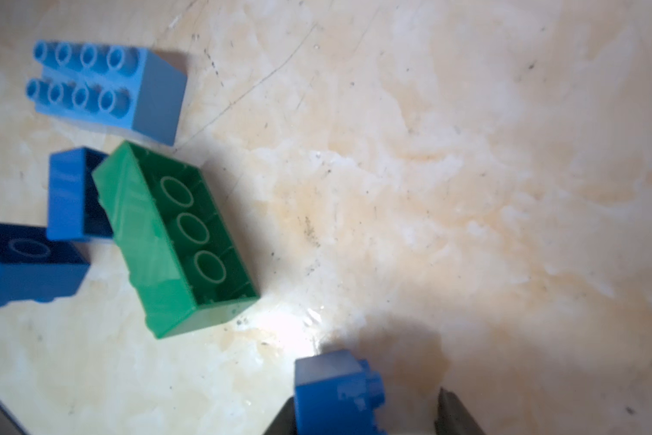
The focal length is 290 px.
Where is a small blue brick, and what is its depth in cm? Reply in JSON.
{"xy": [78, 220], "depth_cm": 10.7}
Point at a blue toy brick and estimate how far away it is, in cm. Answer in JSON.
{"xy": [52, 271], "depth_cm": 13.5}
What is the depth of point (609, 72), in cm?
9.2
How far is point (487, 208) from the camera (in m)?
0.10
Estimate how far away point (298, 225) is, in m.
0.12
